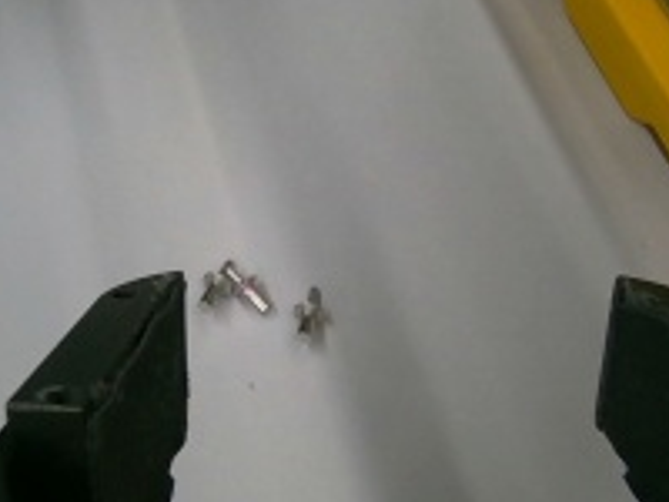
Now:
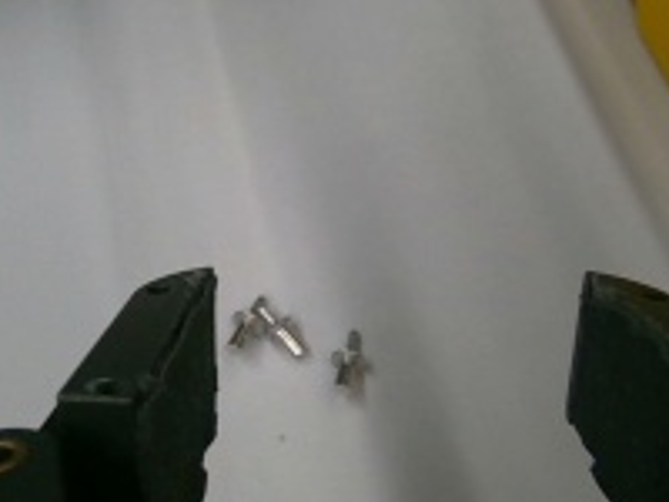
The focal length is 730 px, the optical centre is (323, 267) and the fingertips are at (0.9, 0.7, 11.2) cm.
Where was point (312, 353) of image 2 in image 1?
[276, 308]
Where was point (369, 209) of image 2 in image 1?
[327, 179]
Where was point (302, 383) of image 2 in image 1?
[268, 334]
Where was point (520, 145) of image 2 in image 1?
[464, 121]
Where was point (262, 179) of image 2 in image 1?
[227, 157]
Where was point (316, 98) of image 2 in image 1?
[276, 85]
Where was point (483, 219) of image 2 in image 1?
[432, 187]
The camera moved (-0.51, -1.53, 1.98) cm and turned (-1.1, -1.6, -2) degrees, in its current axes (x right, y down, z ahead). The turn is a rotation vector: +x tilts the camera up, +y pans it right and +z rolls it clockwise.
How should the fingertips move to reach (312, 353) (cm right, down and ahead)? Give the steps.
In image 1: (276, 308)
Lens distortion: small
Without the rotation = (276, 308) rotated by (1.1, 1.6, 2) degrees = (295, 293)
Shift in y = 293 − 353 = -60 px
Pixels from centre = 293 − 267 = 26 px
Depth = (focal length × move down − pixels from centre × move ahead) / shift = (730 × (-1.53) − 26 × 1.98) / (-60) = (-1116.9 − 51.48) / (-60) = -1168.38 / (-60) = 19.5 cm
Right of the camera = (x − centre x) × depth / focal length = (312 − 323) × 19.5 / 730 = -0.3 cm
Down from the camera = (y − centre y) × depth / focal length = (353 − 267) × 19.5 / 730 = 2.3 cm
Offset = (right, down, depth) − fingertips = (-0.3, 2.3, 19.5) − (0.9, 0.7, 11.2) = (-1.2, 1.6, 8.3) cm
Would closing now pinch that exact spot? no
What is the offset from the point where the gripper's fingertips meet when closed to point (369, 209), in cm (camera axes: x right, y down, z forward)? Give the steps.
In image 1: (327, 179)
Lens distortion: small
Without the rotation = (327, 179) rotated by (1.1, 1.6, 2) degrees = (351, 165)
Shift in y = 165 − 209 = -44 px
Pixels from centre = 165 − 267 = -102 px
Depth = (focal length × move down − pixels from centre × move ahead) / shift = (730 × (-1.53) − (-102) × 1.98) / (-44) = (-1116.9 − (-201.96)) / (-44) = -914.94 / (-44) = 20.8 cm
Right of the camera = (x − centre x) × depth / focal length = (369 − 323) × 20.8 / 730 = 1.3 cm
Down from the camera = (y − centre y) × depth / focal length = (209 − 267) × 20.8 / 730 = -1.7 cm
Offset = (right, down, depth) − fingertips = (1.3, -1.7, 20.8) − (0.9, 0.7, 11.2) = (0.4, -2.4, 9.6) cm
Would closing now pinch that exact spot? no
